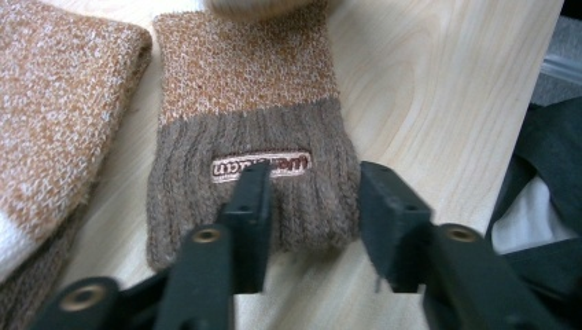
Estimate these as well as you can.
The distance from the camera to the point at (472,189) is 13.0 cm.
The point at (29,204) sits 9.6 cm from the camera.
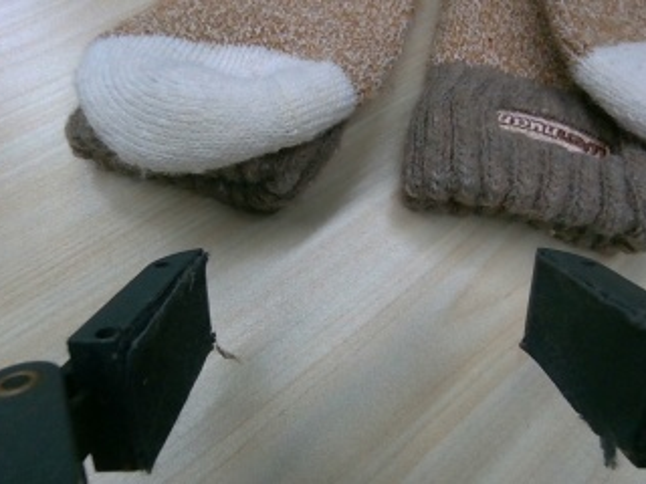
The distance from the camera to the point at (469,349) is 12.5 cm.
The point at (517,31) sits 17.1 cm from the camera.
